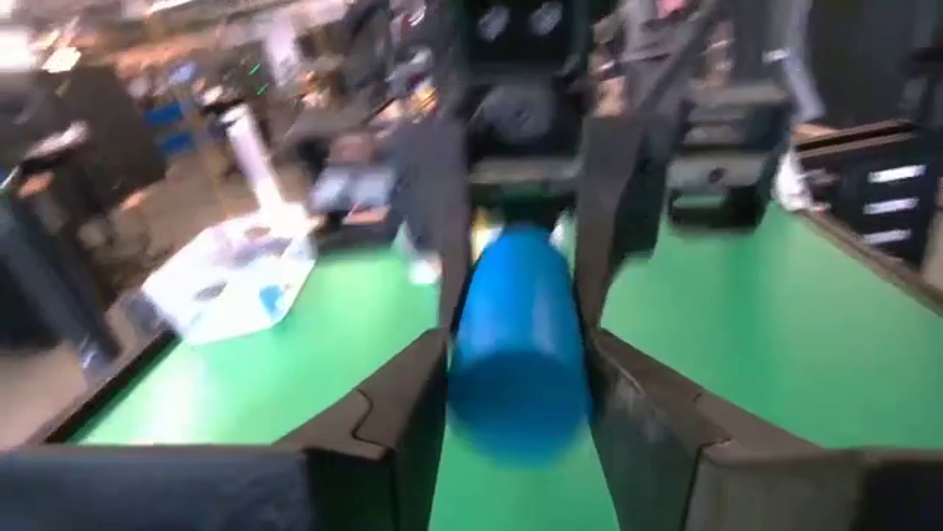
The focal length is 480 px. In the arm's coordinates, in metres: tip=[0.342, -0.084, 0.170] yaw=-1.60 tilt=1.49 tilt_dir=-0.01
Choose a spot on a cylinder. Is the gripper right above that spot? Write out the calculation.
Cylinder: at (507, 339)
Where the gripper would land: (518, 353)
Offset right in the picture ~ -0.001 m
Offset up in the picture ~ -0.016 m, ignoring height (the point only appears above the landing spot because of the viewpoint)
Picture right, in the arm's axes = (cos(yaw), sin(yaw)) = (cos(-1.60), sin(-1.60)) = (-0.029, -1.000)
Picture up, in the arm's axes = (-sin(yaw), cos(yaw)) = (1.000, -0.029)
Move = offset right * picture right + offset up * picture up = -0.001 * (-0.029, -1.000) + (-0.016) * (1.000, -0.029) = (-0.016, 0.001) m
Goal = tip + move = (0.342, -0.084) + (-0.016, 0.001) = (0.326, -0.083) m
Distance to move = sqrt((-0.016)**2 + 0.001**2) = 0.016 m
Lined up (within 0.02 m)? 0.016 < 0.02, so yes
